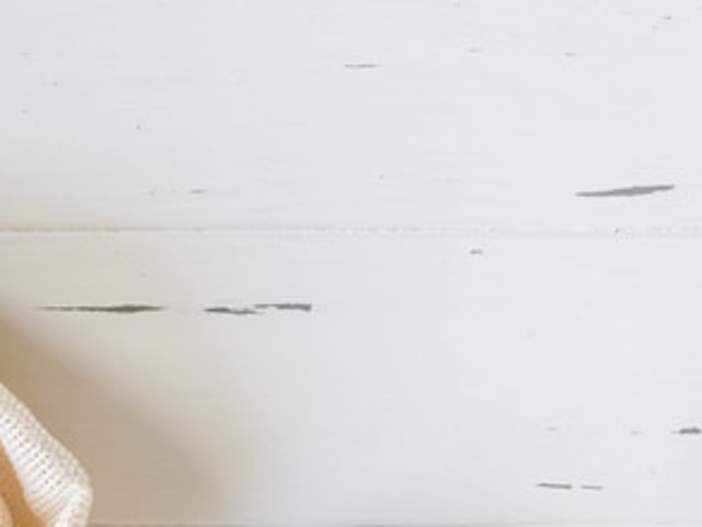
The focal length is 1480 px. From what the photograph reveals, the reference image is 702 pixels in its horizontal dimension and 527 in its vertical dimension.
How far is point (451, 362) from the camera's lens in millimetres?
784

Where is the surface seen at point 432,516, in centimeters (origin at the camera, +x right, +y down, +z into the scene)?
(4, 13, 79)

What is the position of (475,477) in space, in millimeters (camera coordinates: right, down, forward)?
(66, 114, 791)

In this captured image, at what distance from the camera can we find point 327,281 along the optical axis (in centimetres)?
78

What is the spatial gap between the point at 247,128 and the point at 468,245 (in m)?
0.13

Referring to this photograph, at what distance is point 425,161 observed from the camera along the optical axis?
773 millimetres

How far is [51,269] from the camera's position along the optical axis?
786 millimetres

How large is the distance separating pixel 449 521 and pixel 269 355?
0.13 metres

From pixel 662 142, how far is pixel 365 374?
0.65 feet

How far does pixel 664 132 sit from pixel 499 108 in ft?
0.28

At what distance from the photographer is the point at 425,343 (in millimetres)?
783

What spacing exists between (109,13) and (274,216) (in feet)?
0.45

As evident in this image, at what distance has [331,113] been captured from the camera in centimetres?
77

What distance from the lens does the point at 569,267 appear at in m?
0.78

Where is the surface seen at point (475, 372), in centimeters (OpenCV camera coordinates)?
(7, 6, 78)

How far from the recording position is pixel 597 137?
2.52ft

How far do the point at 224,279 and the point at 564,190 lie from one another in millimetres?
184

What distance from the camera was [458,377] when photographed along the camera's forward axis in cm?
78
